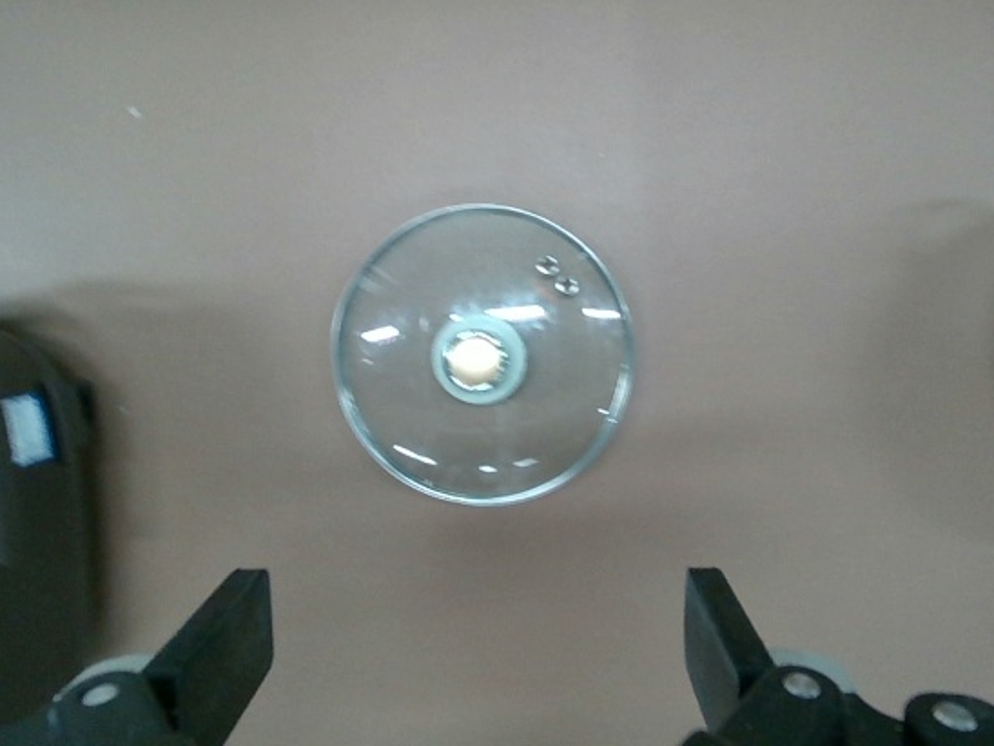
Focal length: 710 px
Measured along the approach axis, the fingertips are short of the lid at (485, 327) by 36.3 cm.
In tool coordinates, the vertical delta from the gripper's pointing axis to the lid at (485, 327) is 2.4 cm up.
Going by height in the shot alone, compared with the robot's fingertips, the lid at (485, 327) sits higher.
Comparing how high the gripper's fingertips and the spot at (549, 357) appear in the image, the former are lower.
